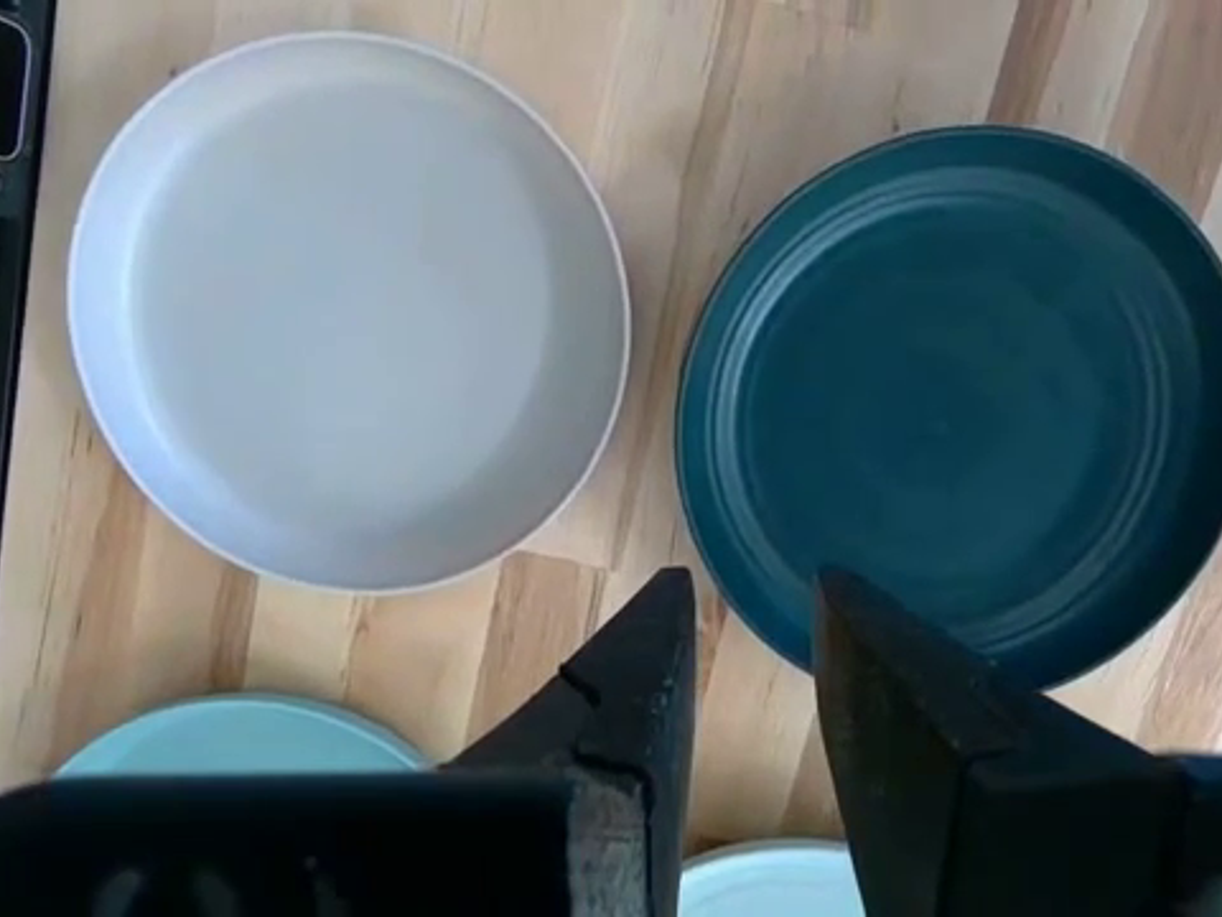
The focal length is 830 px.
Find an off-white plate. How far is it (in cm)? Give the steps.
Position in the image: (347, 289)
Endpoints: (70, 312), (627, 312)
Apparent size = 627 − 70 = 557 px
True size ≈ 18.7 cm
Distance = focal length × true size ÷ apparent size = 830 × 18.7 ÷ 557 = 27.9 cm
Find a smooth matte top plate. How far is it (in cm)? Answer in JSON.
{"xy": [971, 393], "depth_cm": 30.1}
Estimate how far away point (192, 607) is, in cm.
31.2
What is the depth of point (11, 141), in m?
0.265
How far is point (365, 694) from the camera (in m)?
0.320
